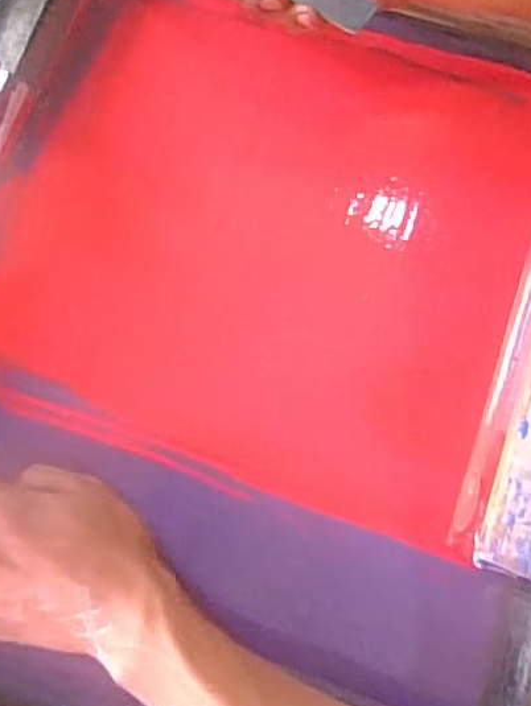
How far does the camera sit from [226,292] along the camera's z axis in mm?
489

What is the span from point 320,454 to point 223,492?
0.203ft

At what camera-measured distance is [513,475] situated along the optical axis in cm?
41.2

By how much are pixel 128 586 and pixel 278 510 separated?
9.4 centimetres

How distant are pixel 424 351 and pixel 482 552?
4.99 inches

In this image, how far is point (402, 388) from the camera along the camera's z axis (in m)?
0.475

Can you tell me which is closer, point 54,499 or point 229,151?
point 54,499

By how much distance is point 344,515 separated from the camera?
45.5 centimetres

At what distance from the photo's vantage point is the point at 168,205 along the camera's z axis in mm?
490

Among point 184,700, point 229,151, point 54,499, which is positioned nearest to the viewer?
point 184,700

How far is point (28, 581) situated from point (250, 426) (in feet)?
0.480

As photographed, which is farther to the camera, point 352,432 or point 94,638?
point 352,432

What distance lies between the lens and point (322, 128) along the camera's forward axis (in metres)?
0.485

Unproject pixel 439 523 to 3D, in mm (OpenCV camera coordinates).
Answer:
(102, 96, 445)

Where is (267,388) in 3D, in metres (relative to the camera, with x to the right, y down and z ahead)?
(0.002, 0.020, 0.476)

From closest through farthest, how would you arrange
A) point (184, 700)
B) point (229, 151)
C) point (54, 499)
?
point (184, 700) < point (54, 499) < point (229, 151)

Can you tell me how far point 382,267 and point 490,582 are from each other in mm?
200

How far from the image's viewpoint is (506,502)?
0.410 meters

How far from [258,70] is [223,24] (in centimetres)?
4.4

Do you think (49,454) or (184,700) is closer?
(184,700)

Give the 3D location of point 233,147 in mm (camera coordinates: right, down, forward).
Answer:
(-21, -140, 486)

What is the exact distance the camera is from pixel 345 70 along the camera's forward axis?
1.573ft

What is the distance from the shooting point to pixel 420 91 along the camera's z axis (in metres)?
0.478
